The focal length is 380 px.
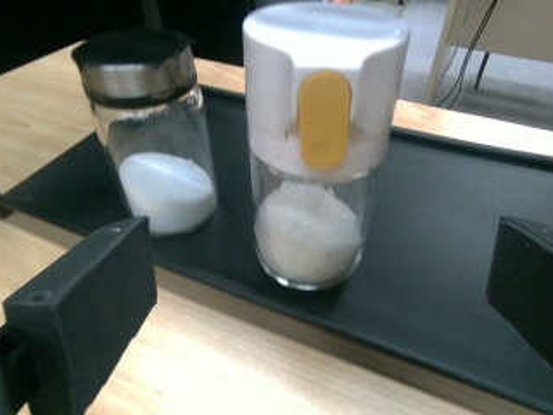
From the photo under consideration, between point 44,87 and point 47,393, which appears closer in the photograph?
point 47,393

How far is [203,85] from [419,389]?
1.042 feet

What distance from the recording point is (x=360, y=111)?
0.119 meters

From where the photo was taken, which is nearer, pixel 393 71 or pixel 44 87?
pixel 393 71

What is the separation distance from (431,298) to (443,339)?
24 millimetres

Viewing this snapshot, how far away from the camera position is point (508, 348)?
17.5cm

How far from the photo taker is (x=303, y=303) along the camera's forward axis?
19.5cm

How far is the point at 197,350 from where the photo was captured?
193mm

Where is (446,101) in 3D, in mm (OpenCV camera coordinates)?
(779, -486, 1685)

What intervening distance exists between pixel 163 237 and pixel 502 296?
19.1 centimetres

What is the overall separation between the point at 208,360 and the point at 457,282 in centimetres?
14.0

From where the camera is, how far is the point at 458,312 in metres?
0.190

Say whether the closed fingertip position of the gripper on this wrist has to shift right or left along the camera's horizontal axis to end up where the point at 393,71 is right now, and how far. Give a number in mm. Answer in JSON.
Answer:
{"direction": "right", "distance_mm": 26}

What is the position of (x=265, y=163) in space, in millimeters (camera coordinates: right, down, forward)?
(-4, -18, 150)

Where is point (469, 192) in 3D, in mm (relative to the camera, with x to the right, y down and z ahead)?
(135, -10, 257)

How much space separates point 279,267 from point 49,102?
0.333 m

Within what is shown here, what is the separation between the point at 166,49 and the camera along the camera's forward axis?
0.179 metres

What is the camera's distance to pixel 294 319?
0.618 feet

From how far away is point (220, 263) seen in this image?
0.218 metres

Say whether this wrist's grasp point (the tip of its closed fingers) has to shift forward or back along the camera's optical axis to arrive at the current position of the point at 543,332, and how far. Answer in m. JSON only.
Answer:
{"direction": "back", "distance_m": 0.035}

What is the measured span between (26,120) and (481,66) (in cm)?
200.7

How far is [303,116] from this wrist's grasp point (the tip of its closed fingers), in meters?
0.037

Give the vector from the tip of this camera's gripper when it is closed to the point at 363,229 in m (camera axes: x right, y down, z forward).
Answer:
(0.030, 0.002, 0.071)

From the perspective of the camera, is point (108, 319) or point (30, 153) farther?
point (30, 153)

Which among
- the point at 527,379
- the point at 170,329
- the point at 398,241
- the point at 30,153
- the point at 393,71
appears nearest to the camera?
the point at 393,71

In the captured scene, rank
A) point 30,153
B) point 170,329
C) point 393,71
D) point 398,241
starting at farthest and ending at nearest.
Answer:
point 30,153 > point 398,241 > point 170,329 > point 393,71

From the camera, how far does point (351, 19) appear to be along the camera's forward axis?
13.8 cm
